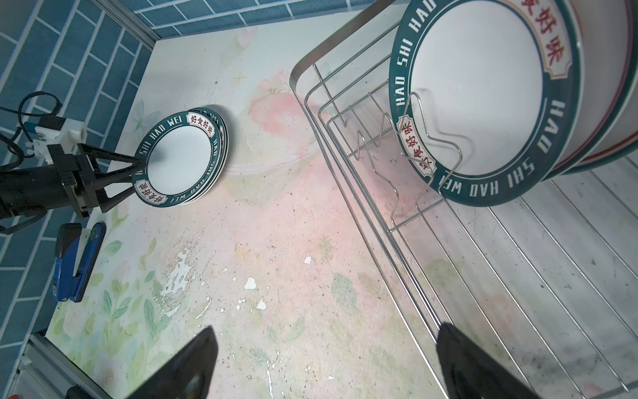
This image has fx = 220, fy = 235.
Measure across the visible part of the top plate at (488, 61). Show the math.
Physical size ≈ 16.8 cm
Edges: (390, 103), (580, 103)
Size in pixels = 580 - 390 = 190 px
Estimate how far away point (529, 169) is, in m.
0.162
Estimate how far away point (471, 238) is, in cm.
25.9
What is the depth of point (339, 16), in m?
0.397
